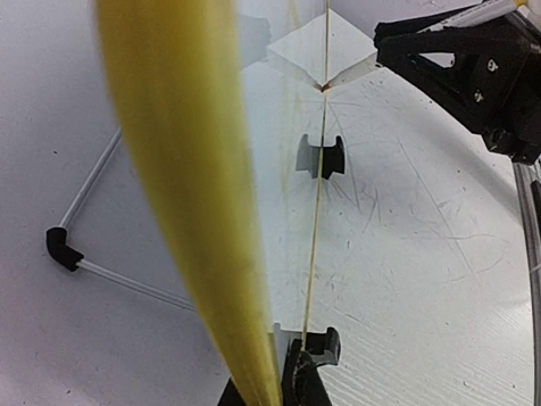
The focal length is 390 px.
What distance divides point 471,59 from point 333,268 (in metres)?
0.165

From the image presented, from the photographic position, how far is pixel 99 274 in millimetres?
191

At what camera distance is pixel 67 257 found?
0.603 ft

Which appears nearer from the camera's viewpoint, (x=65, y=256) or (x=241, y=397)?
(x=241, y=397)

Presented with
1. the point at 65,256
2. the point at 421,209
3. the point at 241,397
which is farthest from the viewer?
the point at 421,209

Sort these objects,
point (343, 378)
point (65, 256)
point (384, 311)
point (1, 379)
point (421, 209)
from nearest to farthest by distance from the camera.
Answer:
1. point (1, 379)
2. point (65, 256)
3. point (343, 378)
4. point (384, 311)
5. point (421, 209)

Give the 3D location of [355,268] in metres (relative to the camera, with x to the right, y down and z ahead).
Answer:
(0.062, 0.049, 0.278)

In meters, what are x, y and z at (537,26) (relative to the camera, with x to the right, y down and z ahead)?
(0.147, -0.094, 0.162)

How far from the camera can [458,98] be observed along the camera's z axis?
19.7 centimetres

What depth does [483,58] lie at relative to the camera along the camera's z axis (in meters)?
0.176

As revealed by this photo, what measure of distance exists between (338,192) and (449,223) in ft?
0.479

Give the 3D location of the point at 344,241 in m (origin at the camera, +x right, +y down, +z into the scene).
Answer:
(0.056, 0.030, 0.290)

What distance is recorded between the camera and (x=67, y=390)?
0.494 ft

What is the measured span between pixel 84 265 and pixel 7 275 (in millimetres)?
43

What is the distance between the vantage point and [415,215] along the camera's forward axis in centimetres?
35.2

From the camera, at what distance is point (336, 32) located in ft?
1.759

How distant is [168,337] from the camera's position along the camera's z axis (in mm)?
191

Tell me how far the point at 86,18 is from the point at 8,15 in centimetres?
7.4

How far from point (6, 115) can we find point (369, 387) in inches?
11.56

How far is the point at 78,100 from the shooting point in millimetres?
245

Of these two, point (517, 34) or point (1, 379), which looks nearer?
point (1, 379)

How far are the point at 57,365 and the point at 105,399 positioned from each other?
1.08 inches

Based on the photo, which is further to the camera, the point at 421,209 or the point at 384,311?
the point at 421,209
